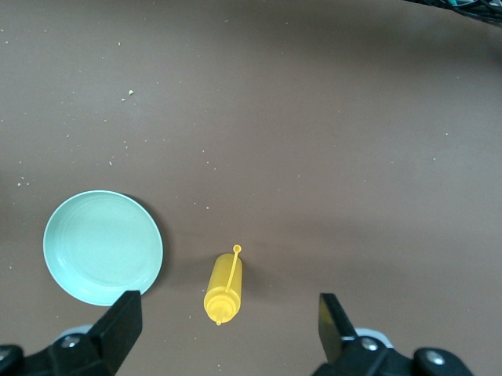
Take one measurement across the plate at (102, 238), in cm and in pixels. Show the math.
Physical span ≈ 19.6 cm
Edge pixels: (48, 266), (156, 226)
Apparent span = sqrt((156 - 48)^2 + (266 - 226)^2) = 115 px
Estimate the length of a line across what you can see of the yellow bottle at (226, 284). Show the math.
Physical span ≈ 4.4 cm
Edge pixels: (209, 284), (241, 285)
Apparent span = sqrt((241 - 209)^2 + (285 - 284)^2) = 32 px
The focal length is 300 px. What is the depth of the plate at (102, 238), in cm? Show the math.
Depth = focal length * physical span / apparent span = 300 * 19.6 / 115 = 51.1 cm
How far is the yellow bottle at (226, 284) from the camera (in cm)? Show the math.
Depth = focal length * physical span / apparent span = 300 * 4.4 / 32 = 41.2 cm
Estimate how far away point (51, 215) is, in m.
0.518
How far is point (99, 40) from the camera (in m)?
0.486
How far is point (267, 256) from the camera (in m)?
0.529
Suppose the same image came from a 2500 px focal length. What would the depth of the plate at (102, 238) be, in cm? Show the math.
Depth = focal length * physical span / apparent span = 2500 * 19.6 / 115 = 426.1 cm
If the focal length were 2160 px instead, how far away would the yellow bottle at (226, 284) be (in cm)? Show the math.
Depth = focal length * physical span / apparent span = 2160 * 4.4 / 32 = 297.0 cm
